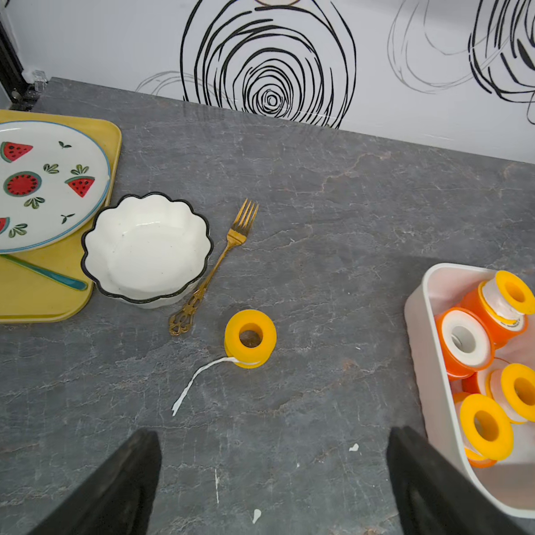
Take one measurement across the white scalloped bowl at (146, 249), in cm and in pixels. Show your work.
Physical span ≈ 13.3 cm
Opposite edges: (129, 303), (163, 193)
Apparent span = √((163 - 129)² + (303 - 193)²) = 115 px
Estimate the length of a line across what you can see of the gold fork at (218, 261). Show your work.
Physical span ≈ 21.8 cm
Opposite edges: (172, 335), (256, 203)
Apparent span = √((256 - 172)² + (335 - 203)²) = 156 px
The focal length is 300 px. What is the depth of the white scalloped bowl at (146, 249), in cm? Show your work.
Depth = focal length × physical span / apparent span = 300 × 13.3 / 115 = 34.7 cm
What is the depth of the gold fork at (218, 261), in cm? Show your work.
Depth = focal length × physical span / apparent span = 300 × 21.8 / 156 = 41.9 cm
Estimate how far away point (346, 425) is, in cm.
33.1
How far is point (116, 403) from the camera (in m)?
0.30
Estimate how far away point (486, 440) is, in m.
0.31
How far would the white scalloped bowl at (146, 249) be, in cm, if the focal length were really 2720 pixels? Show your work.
Depth = focal length × physical span / apparent span = 2720 × 13.3 / 115 = 314.6 cm
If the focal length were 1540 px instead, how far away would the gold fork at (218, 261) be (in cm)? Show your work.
Depth = focal length × physical span / apparent span = 1540 × 21.8 / 156 = 215.2 cm
